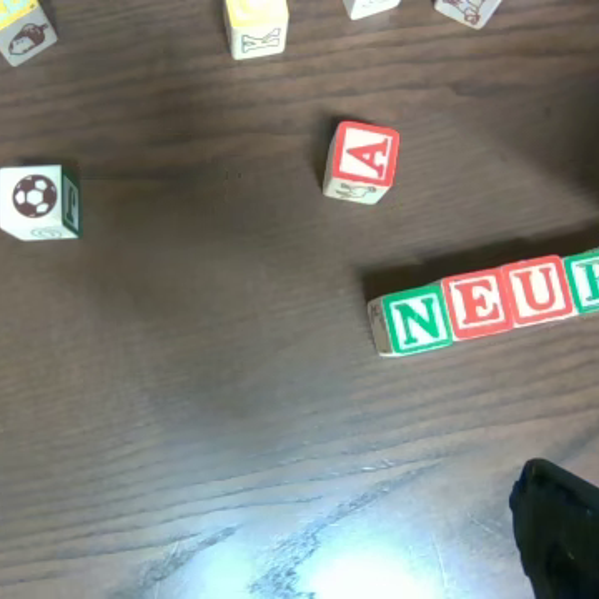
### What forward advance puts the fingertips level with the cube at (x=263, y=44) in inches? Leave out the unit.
9.6

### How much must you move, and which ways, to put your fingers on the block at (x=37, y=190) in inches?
3.9 left / 0.3 up / 7.1 forward

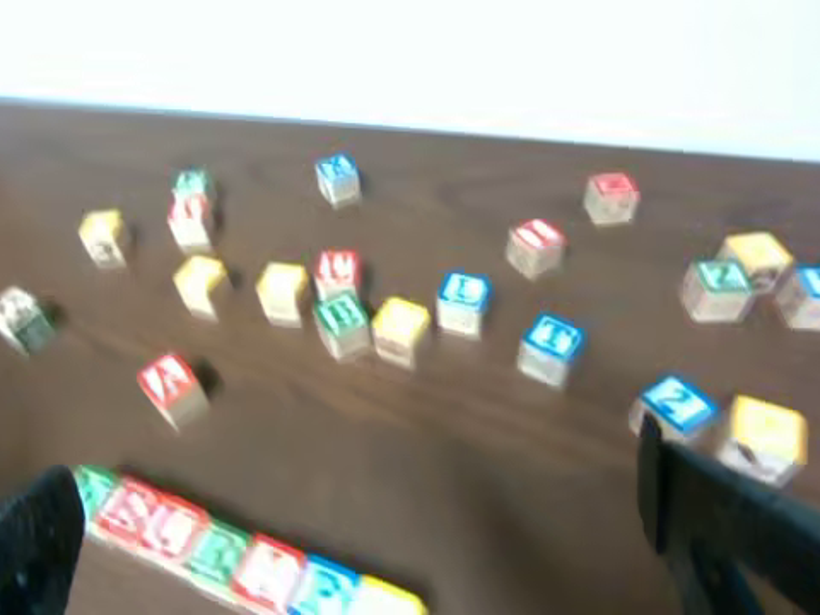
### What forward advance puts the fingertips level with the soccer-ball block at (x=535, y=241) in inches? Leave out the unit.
12.7

